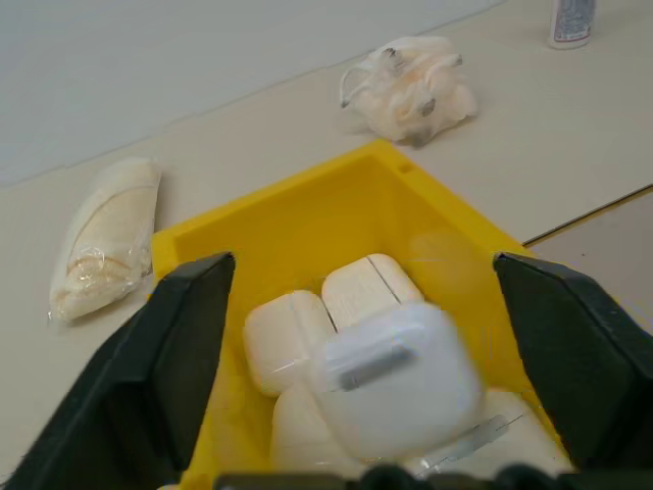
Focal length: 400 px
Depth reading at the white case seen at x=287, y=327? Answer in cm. 18.8
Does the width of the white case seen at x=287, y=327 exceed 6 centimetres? nope
